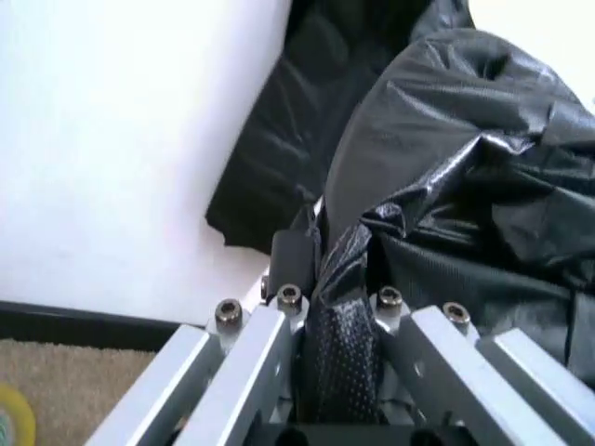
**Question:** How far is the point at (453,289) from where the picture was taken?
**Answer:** about 11.7 cm

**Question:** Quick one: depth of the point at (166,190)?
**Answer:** about 38.9 cm

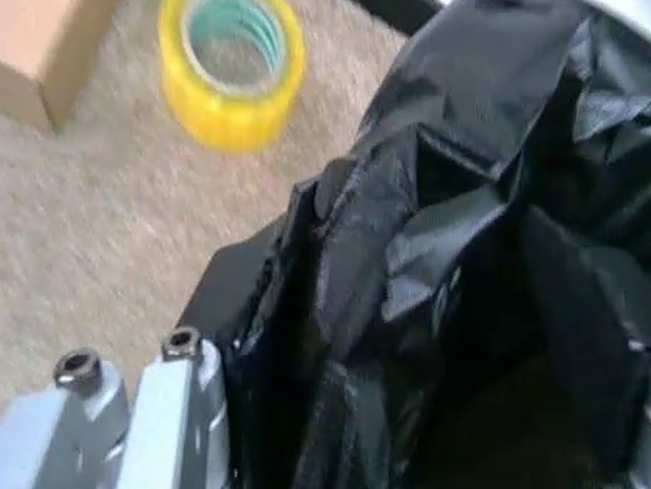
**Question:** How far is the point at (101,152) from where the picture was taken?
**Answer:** about 39.0 cm

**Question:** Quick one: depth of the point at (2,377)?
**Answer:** about 32.9 cm

